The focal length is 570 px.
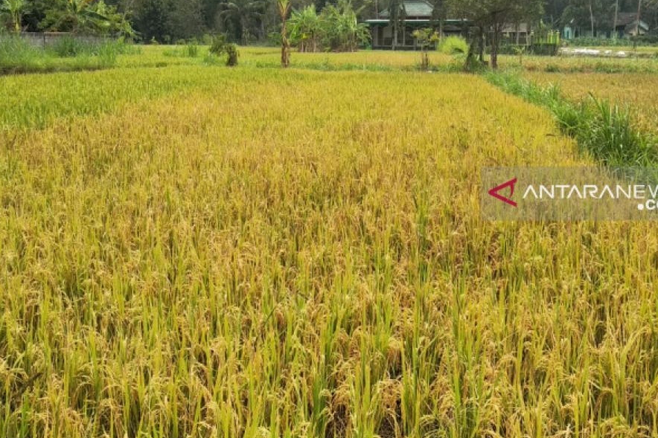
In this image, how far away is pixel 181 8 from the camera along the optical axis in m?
42.2

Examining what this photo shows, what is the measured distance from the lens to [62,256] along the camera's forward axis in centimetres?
230

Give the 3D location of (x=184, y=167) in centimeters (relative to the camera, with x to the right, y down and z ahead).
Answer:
(-97, -35, 383)

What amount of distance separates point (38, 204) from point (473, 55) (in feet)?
54.1

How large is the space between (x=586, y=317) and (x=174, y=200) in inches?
84.4

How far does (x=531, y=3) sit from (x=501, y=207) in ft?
49.4

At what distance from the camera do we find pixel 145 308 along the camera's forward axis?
5.91 ft

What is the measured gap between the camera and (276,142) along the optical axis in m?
4.80

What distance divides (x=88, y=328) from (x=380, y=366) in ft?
2.78

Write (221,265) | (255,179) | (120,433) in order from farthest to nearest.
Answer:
(255,179), (221,265), (120,433)

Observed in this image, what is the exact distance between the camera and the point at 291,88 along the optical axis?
980 cm

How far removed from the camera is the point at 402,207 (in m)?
2.98

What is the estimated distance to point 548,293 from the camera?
2.05m

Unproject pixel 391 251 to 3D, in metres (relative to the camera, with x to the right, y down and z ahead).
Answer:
(0.27, 0.14, 2.45)

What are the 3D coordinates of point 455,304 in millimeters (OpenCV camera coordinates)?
(413, 279, 1852)

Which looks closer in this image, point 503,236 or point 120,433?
point 120,433

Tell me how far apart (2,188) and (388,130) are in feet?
10.8

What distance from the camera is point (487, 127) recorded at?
549 cm

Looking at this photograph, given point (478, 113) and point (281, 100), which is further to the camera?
point (281, 100)

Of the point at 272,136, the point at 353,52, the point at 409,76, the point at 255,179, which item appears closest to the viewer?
the point at 255,179

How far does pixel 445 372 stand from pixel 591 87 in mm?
11031

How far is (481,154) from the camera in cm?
423

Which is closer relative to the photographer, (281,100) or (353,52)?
(281,100)
